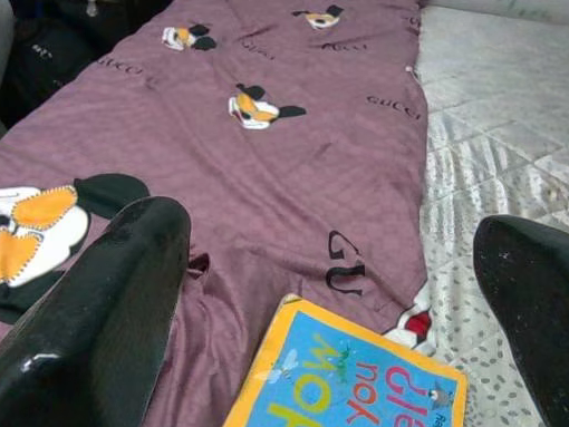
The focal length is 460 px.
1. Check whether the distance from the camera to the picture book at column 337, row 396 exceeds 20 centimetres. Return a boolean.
True
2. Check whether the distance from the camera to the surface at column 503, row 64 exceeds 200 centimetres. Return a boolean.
False
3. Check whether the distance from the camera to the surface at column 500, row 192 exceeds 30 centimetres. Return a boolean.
True
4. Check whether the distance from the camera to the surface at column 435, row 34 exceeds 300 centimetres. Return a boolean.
False
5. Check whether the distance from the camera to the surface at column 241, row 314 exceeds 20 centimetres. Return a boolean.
True
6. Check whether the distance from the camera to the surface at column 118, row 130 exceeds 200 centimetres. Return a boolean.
False
